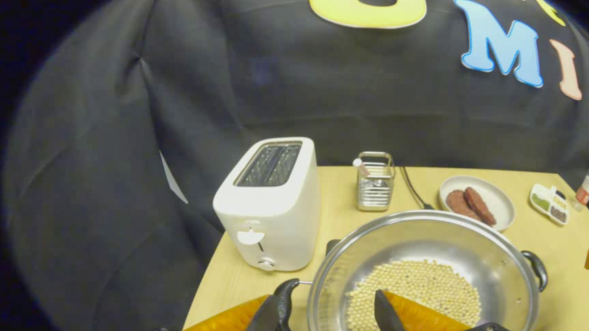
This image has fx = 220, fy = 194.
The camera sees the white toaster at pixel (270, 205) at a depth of 27.1 centimeters.
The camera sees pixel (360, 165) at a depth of 37.5 centimeters.
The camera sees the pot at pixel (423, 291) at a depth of 20.3 centimeters.
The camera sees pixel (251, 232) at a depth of 28.5 centimeters.
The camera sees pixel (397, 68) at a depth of 47.2 centimeters.
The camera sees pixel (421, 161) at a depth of 60.6 centimeters.
